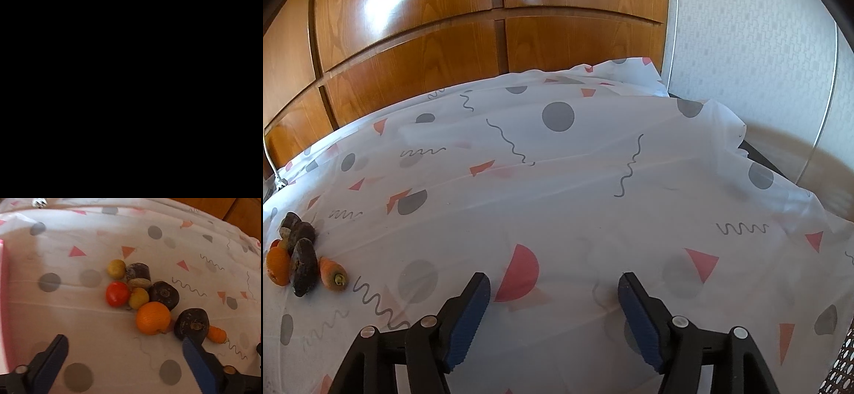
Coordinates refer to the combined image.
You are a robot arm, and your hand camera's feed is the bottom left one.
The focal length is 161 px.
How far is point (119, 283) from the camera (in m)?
0.190
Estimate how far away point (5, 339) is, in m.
0.117
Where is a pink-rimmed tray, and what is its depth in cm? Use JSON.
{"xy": [3, 292], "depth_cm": 14.6}
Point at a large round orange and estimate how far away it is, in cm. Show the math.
Position in the image: (153, 318)
Opposite edges: (135, 322), (170, 313)
Span in the image = √((170 - 135)² + (322 - 313)²) = 36 px
Physical span ≈ 4.0 cm
Distance = focal length × physical span / span in the image = 161 × 4.0 / 36 = 17.9 cm
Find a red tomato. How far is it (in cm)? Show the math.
Position in the image: (117, 293)
Opposite edges: (114, 307), (120, 282)
Span in the image = √((120 - 114)² + (307 - 282)²) = 26 px
Physical span ≈ 3.1 cm
Distance = focal length × physical span / span in the image = 161 × 3.1 / 26 = 19.2 cm
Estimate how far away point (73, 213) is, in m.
0.248
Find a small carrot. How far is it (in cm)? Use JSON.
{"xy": [217, 334], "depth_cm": 19.2}
